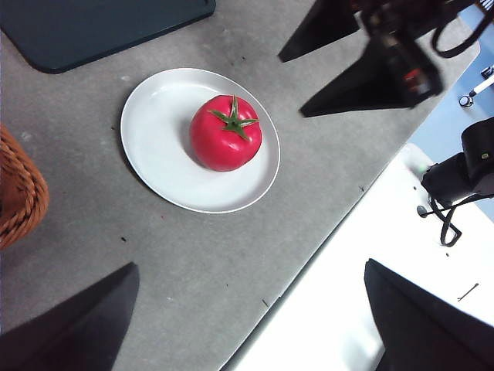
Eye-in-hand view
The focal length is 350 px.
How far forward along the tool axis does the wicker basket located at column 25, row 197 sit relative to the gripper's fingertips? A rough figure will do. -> Something like 5 in.
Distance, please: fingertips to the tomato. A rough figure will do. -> About 10 in straight-line.
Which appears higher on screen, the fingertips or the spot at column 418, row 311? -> The fingertips are higher in the image.
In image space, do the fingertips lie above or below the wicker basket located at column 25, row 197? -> The fingertips appear below the wicker basket located at column 25, row 197 in the picture.
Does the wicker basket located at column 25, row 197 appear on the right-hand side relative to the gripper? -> no
